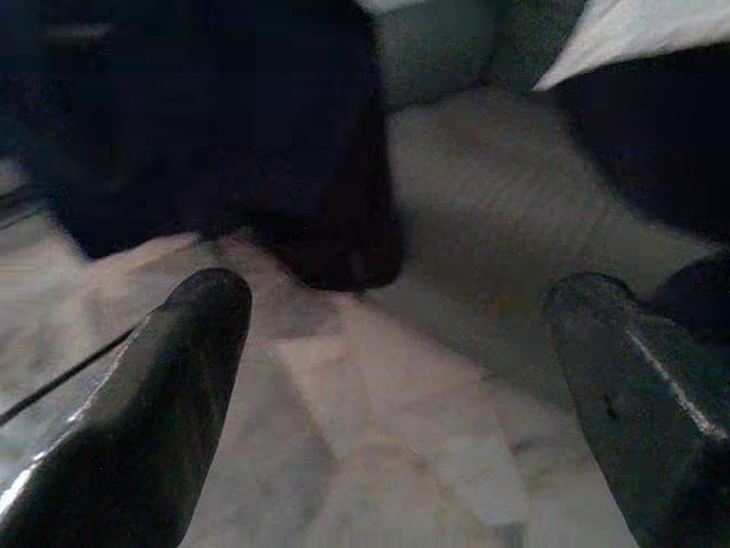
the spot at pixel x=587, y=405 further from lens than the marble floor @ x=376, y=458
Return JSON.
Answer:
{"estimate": false}
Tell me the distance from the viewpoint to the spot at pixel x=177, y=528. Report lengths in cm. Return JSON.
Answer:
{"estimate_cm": 6.9}
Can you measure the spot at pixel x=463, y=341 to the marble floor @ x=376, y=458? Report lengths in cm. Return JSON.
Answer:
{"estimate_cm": 25.4}
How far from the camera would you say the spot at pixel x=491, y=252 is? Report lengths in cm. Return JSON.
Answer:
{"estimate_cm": 62.0}
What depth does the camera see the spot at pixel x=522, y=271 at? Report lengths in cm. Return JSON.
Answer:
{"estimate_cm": 60.4}
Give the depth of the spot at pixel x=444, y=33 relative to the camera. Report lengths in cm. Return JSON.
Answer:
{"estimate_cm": 84.7}
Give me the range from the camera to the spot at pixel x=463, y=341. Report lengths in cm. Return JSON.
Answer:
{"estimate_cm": 83.7}
